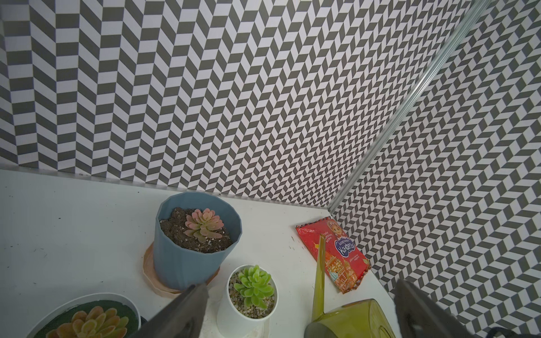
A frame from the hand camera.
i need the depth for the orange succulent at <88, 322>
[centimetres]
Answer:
21
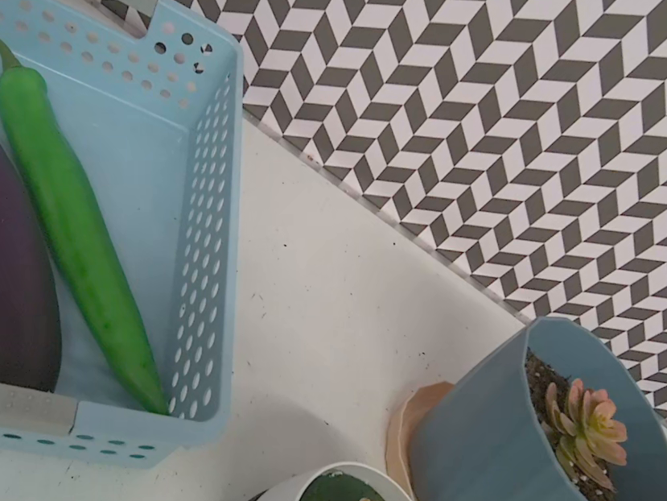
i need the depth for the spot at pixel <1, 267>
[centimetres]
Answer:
27
